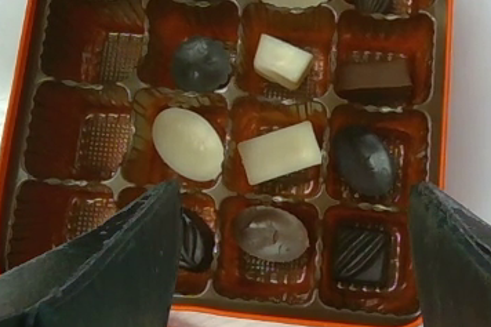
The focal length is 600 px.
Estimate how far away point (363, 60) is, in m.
0.297
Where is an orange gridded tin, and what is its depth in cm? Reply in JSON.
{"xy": [80, 162], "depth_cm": 28.9}
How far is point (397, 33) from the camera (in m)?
0.283
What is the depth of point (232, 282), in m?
0.271
